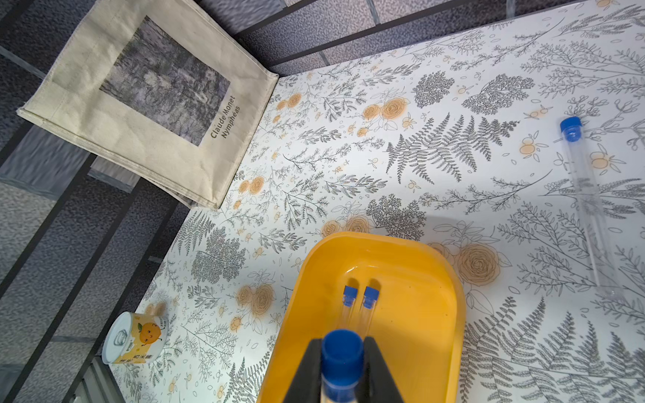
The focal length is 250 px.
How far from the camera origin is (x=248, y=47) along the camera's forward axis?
65.0 cm

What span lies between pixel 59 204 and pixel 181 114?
0.280 metres

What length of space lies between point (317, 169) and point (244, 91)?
0.310m

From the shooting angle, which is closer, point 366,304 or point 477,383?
point 477,383

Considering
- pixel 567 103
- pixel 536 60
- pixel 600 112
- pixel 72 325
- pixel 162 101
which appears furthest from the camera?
pixel 72 325

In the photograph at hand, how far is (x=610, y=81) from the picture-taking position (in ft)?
0.780

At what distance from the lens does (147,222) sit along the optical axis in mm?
622

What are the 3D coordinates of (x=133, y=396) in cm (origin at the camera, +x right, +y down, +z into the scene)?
(-32.4, 31.3, 43.9)

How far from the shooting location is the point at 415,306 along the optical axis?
9.76 inches

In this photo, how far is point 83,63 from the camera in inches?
16.83

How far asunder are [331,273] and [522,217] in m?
0.206

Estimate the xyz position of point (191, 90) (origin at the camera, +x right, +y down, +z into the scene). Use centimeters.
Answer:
(-26.4, -20.9, 53.3)

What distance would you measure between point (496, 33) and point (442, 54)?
7.1 centimetres

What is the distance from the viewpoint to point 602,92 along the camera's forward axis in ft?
0.781

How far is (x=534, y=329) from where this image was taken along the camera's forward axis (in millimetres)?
193

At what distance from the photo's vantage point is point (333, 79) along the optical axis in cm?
51.8

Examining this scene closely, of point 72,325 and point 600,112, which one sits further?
point 72,325
